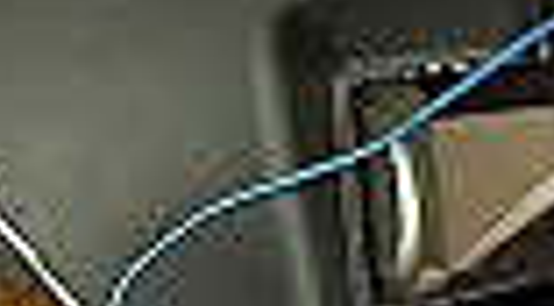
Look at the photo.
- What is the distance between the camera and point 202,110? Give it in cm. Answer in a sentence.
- It's roughly 38.5 centimeters from the lens.
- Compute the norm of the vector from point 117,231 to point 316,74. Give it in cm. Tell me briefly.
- Just about 14.3 centimeters.
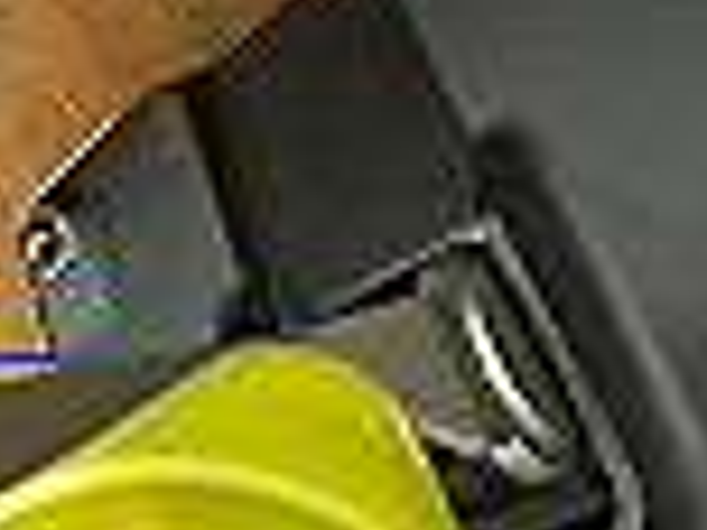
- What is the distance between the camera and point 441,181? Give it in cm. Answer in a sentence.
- It's roughly 52.1 centimeters from the lens.
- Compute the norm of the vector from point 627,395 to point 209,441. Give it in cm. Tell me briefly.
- Just about 34.1 centimeters.
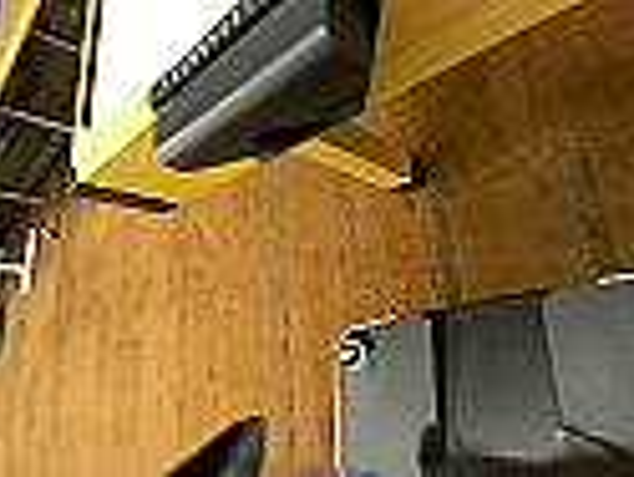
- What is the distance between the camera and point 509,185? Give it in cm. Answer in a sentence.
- It's roughly 98.3 centimeters from the lens.
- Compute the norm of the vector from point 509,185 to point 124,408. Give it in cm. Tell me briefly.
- Just about 212.1 centimeters.
